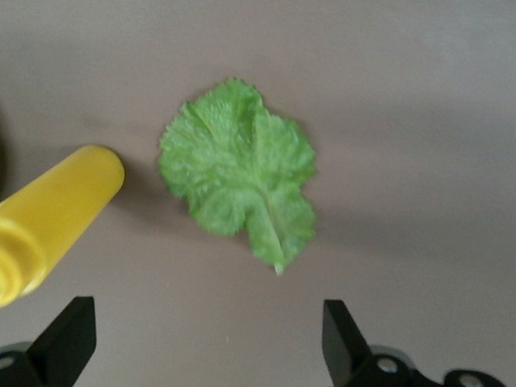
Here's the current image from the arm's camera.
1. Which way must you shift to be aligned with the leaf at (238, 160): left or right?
right
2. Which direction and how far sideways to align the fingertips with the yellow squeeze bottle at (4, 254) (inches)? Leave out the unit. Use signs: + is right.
-4.0
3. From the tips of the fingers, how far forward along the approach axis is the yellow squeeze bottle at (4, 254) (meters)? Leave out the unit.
0.025
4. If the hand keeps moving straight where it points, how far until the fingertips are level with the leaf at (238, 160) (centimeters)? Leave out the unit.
15.0
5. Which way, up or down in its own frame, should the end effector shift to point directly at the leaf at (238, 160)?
up
